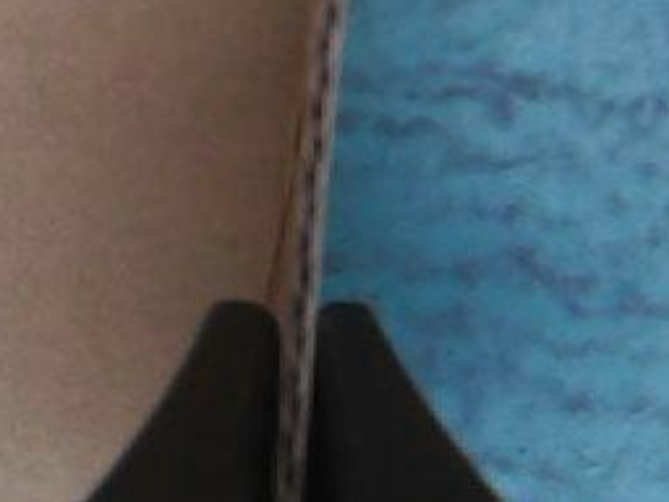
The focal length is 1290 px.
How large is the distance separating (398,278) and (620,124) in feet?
0.121

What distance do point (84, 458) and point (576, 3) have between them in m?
0.091

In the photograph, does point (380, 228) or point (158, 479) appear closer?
point (158, 479)

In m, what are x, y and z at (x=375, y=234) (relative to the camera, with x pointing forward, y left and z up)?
(0.178, -0.006, 0.002)

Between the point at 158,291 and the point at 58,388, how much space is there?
0.019m

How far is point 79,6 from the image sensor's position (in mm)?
170

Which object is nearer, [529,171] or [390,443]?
[390,443]

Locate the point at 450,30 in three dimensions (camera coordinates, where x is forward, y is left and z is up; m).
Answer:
(0.174, -0.016, 0.030)

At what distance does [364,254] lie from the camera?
17.8 centimetres

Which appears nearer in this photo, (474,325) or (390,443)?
(390,443)

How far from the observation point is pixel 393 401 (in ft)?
0.333

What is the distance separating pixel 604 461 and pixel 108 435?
0.068m

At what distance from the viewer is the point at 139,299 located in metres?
0.177

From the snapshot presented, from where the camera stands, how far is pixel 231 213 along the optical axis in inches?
6.90

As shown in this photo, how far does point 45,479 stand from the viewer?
180mm

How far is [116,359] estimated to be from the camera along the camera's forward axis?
0.178 metres

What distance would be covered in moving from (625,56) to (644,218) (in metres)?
0.022

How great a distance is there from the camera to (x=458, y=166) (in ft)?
0.582

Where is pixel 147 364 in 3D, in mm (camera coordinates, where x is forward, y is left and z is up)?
(178, 25, -15)

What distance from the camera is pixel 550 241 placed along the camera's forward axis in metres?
0.180

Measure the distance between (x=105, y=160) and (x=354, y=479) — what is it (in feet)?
0.305
